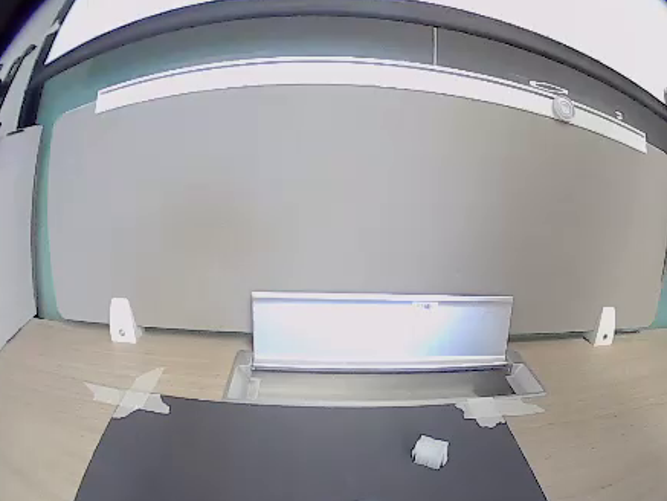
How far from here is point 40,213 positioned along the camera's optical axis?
51.3cm

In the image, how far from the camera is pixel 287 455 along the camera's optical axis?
0.323 metres

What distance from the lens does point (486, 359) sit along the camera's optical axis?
1.647 feet

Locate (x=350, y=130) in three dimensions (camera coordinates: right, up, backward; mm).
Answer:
(16, 130, -449)

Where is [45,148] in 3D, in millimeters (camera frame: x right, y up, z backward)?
(-493, 191, -487)

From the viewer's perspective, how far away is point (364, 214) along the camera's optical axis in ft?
1.558

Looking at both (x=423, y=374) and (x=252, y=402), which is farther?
(x=423, y=374)

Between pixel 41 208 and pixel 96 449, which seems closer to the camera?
pixel 96 449

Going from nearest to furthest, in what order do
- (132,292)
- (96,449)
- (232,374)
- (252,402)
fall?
1. (96,449)
2. (252,402)
3. (232,374)
4. (132,292)

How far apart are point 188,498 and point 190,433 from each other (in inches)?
3.53

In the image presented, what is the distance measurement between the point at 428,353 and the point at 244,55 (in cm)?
44.5

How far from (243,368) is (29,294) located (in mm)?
443

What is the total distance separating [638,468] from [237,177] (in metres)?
0.536

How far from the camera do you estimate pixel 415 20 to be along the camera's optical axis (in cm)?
47.1

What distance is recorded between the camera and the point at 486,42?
0.485m

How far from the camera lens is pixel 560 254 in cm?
49.1

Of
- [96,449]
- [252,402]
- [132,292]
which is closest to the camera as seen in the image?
[96,449]

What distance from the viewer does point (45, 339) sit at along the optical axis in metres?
0.466

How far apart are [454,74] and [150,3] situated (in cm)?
45.4

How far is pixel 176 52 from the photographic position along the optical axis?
1.563ft

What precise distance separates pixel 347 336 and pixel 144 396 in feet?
0.814

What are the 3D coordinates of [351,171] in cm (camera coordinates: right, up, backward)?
(1.9, 8.5, -46.2)
